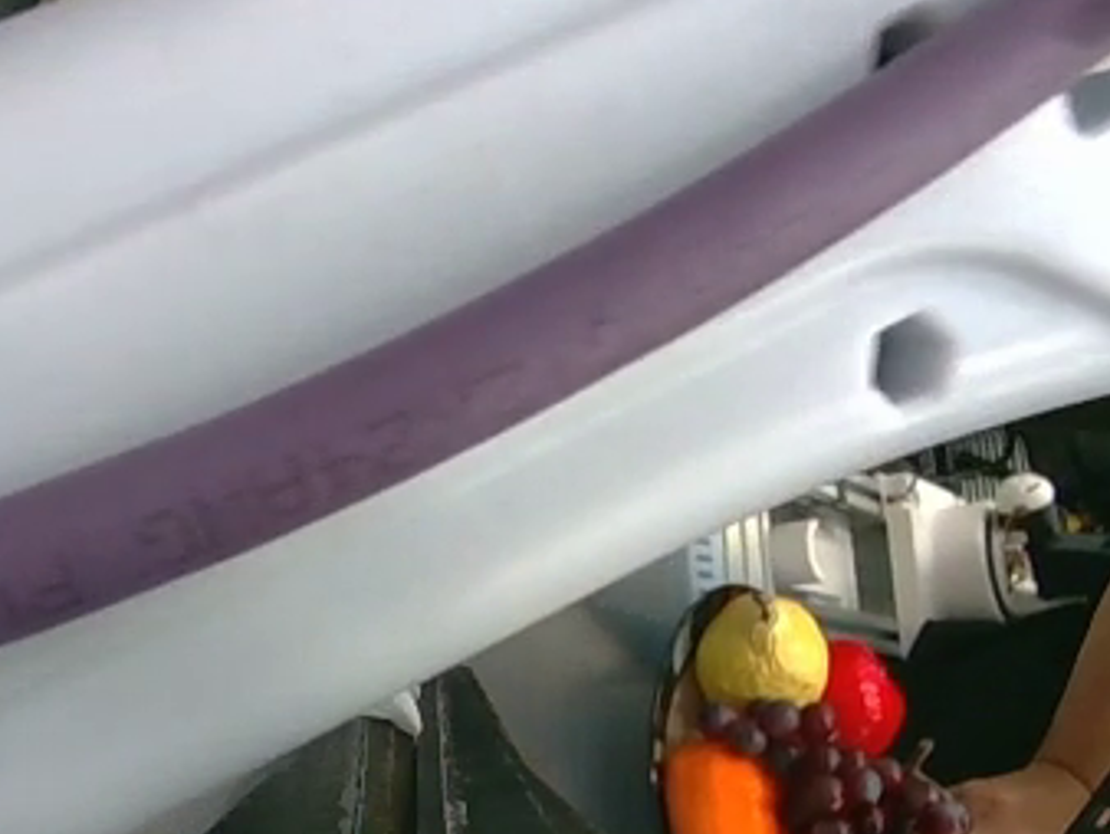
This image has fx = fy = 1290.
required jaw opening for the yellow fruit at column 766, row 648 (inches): 2.7
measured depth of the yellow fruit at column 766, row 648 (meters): 0.695
